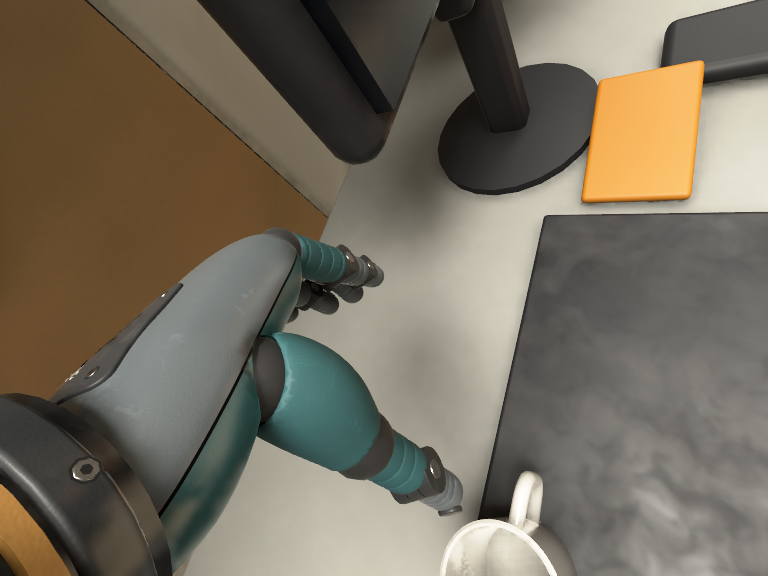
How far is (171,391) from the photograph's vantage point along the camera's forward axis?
0.074 m

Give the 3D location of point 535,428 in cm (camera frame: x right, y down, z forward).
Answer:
(14.3, 13.3, 35.8)

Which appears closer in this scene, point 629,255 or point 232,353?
point 232,353

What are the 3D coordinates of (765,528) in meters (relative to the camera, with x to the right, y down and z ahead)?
(0.264, 0.166, 0.262)

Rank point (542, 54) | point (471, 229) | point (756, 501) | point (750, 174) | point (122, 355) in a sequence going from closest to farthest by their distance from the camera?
1. point (122, 355)
2. point (756, 501)
3. point (750, 174)
4. point (471, 229)
5. point (542, 54)

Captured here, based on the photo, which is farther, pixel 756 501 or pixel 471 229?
pixel 471 229

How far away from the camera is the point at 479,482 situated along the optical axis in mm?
377

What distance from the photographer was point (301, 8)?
19.5 cm

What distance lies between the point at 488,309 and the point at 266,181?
872 mm

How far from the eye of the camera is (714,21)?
0.427 meters

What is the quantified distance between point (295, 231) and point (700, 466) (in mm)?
1105

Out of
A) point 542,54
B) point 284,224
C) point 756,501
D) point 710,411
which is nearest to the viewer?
point 756,501

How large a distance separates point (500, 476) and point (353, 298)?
0.250 m

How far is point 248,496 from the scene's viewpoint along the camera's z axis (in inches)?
20.06

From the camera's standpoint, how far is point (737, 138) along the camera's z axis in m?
0.388

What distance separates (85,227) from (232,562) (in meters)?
0.687

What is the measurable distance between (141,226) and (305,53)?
2.680 ft

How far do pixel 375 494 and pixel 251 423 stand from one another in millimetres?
395

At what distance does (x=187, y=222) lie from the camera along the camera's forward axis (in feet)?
3.056

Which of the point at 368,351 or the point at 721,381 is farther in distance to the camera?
the point at 368,351

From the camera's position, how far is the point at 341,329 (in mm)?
548

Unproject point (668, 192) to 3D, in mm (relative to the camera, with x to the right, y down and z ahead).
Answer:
(291, -98, 388)

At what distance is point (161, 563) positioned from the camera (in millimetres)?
62
